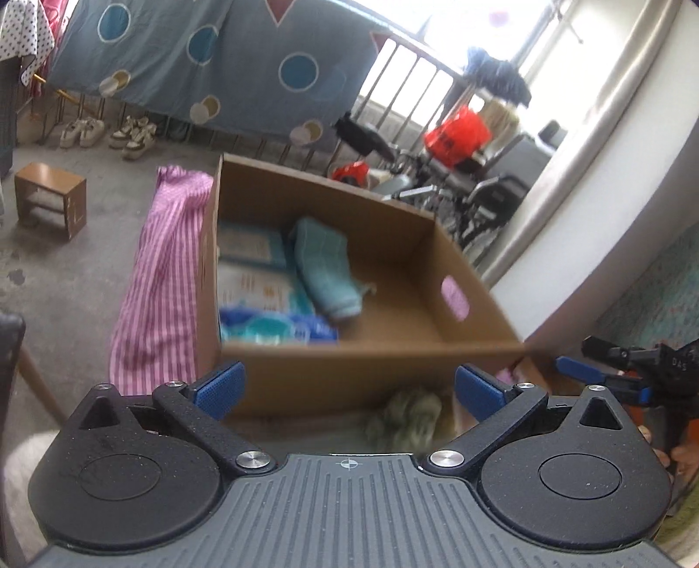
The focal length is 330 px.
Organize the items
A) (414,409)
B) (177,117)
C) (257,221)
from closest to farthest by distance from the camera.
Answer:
(414,409) → (257,221) → (177,117)

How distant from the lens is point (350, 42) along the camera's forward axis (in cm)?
127.8

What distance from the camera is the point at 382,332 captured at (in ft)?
1.438

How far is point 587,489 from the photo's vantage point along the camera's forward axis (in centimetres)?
4.2

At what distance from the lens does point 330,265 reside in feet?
1.416

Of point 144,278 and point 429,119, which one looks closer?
point 144,278

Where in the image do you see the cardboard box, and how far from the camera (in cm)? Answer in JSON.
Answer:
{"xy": [349, 371], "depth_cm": 24.4}

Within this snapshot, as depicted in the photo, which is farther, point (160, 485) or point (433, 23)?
point (433, 23)

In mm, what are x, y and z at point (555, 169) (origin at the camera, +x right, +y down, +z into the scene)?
(757, -440, 982)

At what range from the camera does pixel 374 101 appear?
5.218 ft

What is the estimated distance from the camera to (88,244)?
0.781 metres

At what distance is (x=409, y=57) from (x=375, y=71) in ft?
0.678

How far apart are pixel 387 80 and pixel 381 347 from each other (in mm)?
1730

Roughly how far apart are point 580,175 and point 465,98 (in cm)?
100.9

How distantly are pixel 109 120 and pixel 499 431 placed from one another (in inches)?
77.28

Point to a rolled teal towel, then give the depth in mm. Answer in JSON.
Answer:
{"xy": [326, 266], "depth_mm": 426}

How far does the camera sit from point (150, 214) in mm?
382

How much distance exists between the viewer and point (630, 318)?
1014 millimetres

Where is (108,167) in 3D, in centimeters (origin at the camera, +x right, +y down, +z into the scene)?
(-104.8, -52.3, 106.1)
